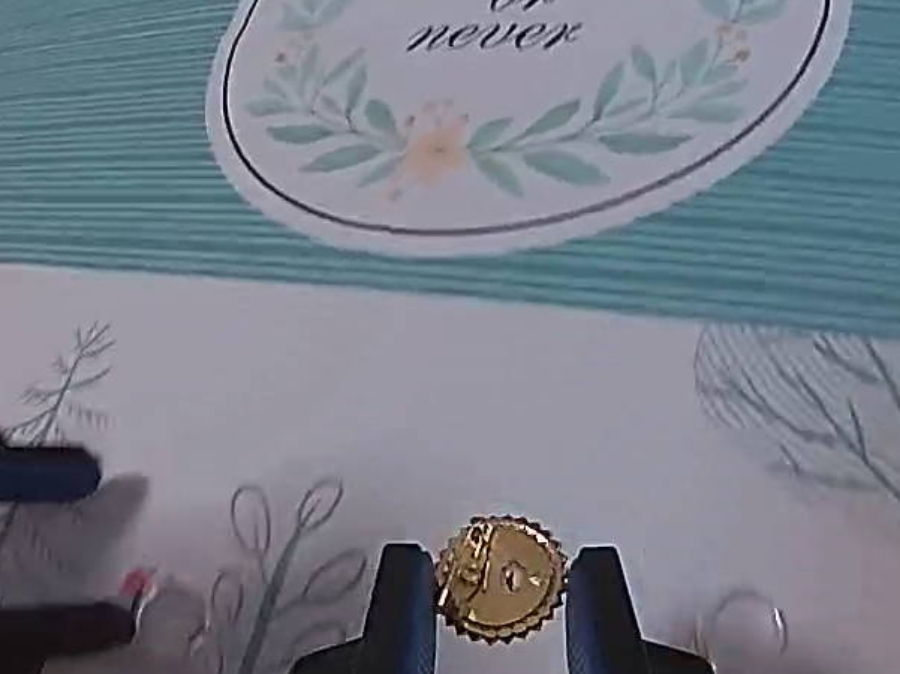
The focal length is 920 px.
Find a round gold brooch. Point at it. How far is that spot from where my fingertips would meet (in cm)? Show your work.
Where the fingertips would meet: at (500, 608), depth ≈ 12.9 cm
Round gold brooch: at (499, 572), depth ≈ 12.4 cm
Ahead = object depth − fingertip depth = 12.4 − 12.9 = -0.5 cm
Right of the fingertips ≈ 0.0 cm
Down from the fingertips ≈ -0.7 cm
Total distance = √(ahead² + right² + down²) = √((-0.5)² + 0.0² + (-0.7)²) = 0.9 cm
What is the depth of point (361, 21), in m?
0.283
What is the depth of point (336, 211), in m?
0.239
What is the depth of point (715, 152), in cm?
21.8
